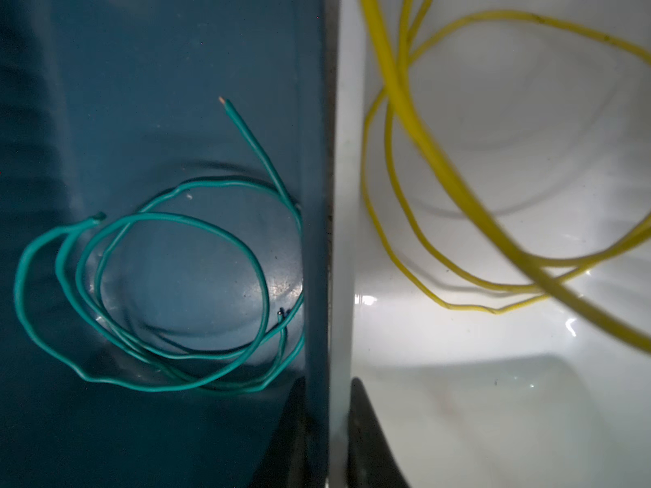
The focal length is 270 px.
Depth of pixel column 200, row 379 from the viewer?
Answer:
roughly 150 mm
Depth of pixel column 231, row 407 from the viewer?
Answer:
roughly 154 mm
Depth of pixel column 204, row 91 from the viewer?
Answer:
roughly 121 mm
